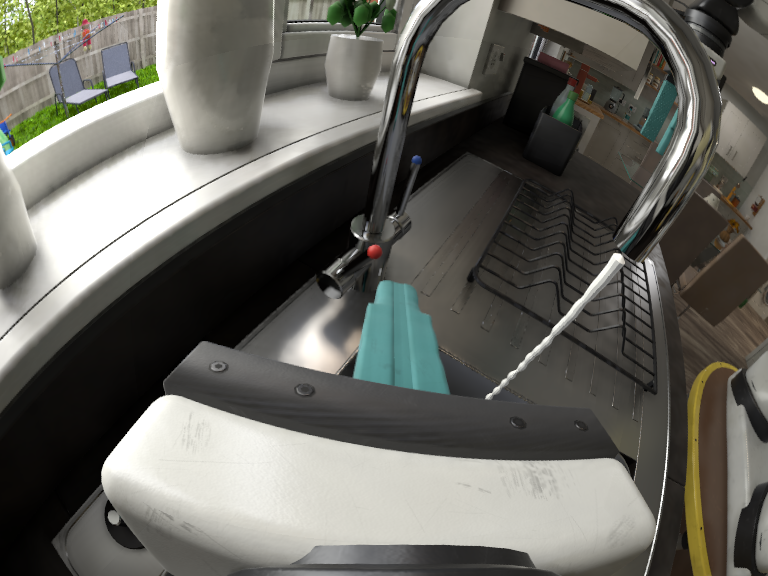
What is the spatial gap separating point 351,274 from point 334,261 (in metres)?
0.04

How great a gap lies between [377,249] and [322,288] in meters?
0.10

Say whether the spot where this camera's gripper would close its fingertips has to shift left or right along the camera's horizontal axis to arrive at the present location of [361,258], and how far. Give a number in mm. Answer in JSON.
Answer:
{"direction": "left", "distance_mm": 23}

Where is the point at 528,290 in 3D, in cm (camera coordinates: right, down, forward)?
(19.6, 0.3, 40.9)

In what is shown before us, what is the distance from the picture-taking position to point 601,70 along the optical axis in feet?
9.04

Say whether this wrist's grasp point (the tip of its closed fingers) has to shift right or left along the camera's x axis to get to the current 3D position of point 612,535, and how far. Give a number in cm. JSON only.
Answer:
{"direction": "right", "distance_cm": 3.7}

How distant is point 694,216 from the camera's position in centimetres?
110.1

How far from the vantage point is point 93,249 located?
0.16 m

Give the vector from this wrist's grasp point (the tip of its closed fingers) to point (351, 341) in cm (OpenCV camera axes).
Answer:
(-3.8, 4.5, 12.8)

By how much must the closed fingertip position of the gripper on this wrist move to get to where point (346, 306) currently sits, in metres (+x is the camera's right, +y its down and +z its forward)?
(-0.045, 0.012, 0.155)

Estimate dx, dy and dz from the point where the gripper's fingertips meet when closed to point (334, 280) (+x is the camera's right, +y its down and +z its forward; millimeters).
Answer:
(-50, -15, 100)

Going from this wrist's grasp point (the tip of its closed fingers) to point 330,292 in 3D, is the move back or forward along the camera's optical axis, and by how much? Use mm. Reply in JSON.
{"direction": "forward", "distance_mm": 115}

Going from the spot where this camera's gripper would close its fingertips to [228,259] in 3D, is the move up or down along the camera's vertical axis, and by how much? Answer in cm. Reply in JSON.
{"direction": "up", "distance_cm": 3.4}

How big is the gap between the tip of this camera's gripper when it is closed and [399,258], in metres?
0.22

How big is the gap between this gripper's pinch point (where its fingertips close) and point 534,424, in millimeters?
124

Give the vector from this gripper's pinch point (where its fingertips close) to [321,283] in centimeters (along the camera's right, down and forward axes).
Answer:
(-6.4, -1.2, 11.4)

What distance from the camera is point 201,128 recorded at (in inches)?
8.76

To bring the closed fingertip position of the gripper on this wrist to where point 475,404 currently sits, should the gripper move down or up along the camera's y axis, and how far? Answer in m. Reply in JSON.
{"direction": "down", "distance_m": 0.020}

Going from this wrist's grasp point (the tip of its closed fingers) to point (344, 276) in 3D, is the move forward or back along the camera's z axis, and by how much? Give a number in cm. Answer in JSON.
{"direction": "forward", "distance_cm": 9.2}
